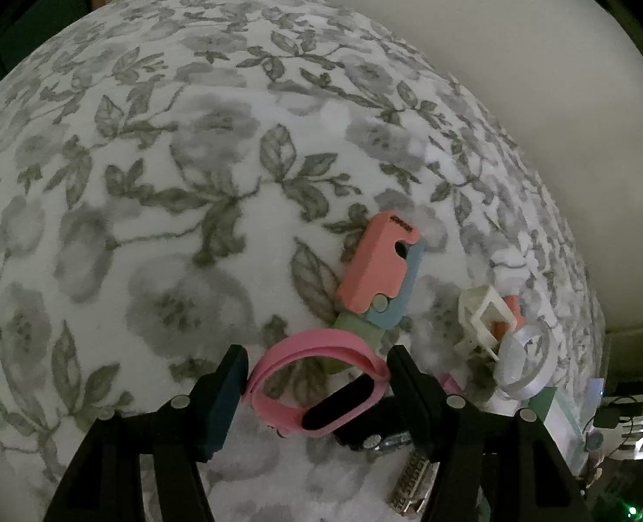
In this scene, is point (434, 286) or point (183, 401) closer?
point (183, 401)

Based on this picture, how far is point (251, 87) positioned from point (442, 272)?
0.216m

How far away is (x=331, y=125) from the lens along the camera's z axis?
19.0cm

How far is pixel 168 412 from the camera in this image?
0.198ft

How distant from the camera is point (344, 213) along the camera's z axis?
0.176 m

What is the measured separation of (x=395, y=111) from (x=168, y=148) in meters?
0.209

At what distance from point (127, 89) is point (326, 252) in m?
0.223

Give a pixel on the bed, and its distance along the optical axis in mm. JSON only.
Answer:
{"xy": [152, 226], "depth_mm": 133}

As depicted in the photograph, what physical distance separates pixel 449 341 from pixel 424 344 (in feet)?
0.085

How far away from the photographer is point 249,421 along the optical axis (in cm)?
12.3

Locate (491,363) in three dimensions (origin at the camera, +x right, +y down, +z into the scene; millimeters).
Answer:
(139, 79, 172)

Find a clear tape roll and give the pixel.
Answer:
(526, 359)

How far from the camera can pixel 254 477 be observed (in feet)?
0.368

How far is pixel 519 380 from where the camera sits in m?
0.129

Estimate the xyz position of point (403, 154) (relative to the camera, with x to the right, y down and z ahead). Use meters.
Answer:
(0.070, -0.091, 0.207)

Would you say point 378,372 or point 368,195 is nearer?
point 378,372

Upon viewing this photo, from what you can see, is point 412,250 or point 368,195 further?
point 368,195

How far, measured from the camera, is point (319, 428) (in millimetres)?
101

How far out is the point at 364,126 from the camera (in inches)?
7.72
